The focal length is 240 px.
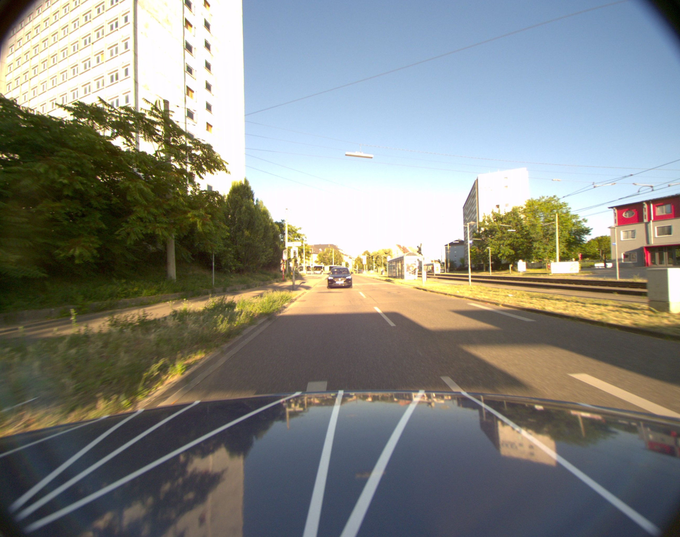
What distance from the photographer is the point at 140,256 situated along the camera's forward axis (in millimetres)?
11725

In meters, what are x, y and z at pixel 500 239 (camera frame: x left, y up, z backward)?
(-38.26, 7.71, -57.21)

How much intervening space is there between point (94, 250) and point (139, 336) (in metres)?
4.81

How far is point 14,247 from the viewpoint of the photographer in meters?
6.23

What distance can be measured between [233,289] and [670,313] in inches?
685

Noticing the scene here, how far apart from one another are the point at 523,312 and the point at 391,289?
32.3 ft

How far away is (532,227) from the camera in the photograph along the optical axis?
51.0 meters

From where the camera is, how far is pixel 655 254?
4243 centimetres

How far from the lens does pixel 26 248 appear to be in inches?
250

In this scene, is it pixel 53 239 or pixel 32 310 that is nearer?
pixel 32 310

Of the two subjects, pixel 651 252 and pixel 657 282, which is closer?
pixel 657 282

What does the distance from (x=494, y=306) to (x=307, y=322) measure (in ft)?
22.8

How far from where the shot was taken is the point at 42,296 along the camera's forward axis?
7.63m

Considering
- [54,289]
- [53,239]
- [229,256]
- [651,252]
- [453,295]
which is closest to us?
[54,289]

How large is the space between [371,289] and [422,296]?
5493 millimetres

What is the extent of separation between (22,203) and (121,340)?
9.07 meters

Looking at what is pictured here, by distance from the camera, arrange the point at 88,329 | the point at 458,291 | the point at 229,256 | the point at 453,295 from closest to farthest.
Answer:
the point at 88,329
the point at 453,295
the point at 458,291
the point at 229,256

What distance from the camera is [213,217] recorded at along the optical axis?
1131 centimetres

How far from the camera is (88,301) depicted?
7722 mm

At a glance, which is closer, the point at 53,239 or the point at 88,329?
the point at 88,329

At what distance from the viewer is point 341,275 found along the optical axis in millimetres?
18917

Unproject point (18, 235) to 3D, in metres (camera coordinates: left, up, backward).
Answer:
(8.65, 0.95, -6.40)

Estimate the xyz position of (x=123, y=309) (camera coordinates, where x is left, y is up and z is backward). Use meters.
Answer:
(7.64, -1.34, -8.39)
